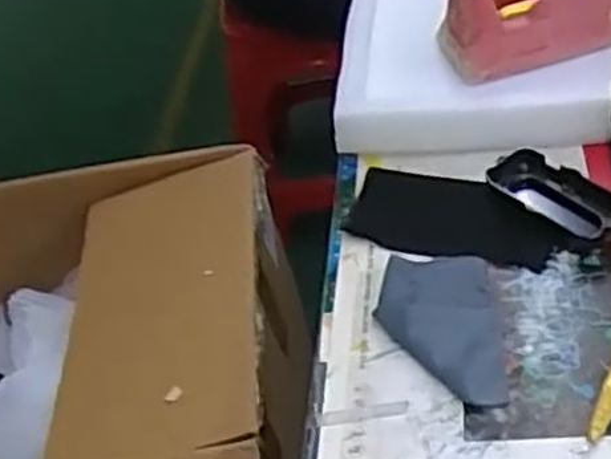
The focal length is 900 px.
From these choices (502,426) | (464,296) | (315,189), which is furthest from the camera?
(315,189)

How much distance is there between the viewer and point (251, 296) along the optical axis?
827 millimetres

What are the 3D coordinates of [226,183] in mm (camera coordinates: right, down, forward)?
(-80, -47, 922)

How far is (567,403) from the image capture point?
0.580m

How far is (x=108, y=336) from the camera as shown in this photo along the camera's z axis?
889mm

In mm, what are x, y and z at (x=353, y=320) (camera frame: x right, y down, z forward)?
(36, 68, 673)

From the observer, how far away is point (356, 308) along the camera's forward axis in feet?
2.232

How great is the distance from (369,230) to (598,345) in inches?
8.29

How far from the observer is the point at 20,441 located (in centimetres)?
78.9

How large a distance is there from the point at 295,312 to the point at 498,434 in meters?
0.391

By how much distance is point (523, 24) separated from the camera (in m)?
0.797

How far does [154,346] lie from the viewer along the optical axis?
0.861m

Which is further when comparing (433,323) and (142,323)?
(142,323)

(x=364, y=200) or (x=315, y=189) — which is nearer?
(x=364, y=200)

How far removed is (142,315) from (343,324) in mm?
274

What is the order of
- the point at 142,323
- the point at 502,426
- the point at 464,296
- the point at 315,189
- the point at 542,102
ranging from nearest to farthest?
the point at 502,426 → the point at 464,296 → the point at 542,102 → the point at 142,323 → the point at 315,189

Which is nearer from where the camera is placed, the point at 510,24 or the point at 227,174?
the point at 510,24

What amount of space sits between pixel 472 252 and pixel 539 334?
0.092m

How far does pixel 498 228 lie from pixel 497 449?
7.65 inches

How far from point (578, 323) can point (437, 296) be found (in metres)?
0.102

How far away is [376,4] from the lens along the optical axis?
0.995 m

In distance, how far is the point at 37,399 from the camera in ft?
2.659

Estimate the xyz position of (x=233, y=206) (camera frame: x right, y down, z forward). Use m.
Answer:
(-0.071, -0.023, 0.892)
